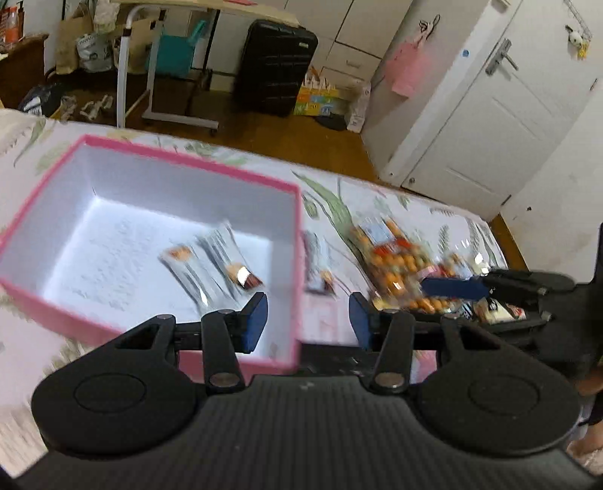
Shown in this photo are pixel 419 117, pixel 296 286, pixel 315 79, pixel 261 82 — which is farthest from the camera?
pixel 315 79

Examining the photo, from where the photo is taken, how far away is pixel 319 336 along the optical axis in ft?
1.082

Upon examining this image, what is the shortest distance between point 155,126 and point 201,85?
521 millimetres

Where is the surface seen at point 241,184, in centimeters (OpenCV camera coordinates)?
(-7.5, -5.6, 31.8)

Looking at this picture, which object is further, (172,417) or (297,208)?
(297,208)

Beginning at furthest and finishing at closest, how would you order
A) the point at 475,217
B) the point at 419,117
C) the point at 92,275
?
the point at 419,117, the point at 475,217, the point at 92,275

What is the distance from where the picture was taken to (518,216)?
151.4cm

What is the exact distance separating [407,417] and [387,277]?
33.7 cm

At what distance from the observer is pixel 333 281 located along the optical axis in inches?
15.30

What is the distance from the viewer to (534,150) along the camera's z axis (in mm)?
1259

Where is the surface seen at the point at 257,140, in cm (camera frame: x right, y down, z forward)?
(-24.2, -46.0, 134.1)

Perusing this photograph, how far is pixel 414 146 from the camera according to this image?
4.348 feet

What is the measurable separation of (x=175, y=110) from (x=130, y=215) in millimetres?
1142

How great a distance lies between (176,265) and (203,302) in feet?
0.171

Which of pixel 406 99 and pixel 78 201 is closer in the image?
pixel 78 201

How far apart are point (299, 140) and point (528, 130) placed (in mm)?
1358

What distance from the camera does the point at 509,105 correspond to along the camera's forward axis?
1.070 m

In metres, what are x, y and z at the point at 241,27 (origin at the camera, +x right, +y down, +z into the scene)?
(-0.354, -1.125, 1.217)

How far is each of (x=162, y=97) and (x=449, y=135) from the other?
1.478m

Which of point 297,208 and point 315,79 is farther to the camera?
point 315,79

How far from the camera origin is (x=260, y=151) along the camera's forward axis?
1.296 m

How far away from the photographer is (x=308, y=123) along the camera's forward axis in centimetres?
163.3

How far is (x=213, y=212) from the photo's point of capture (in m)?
0.352
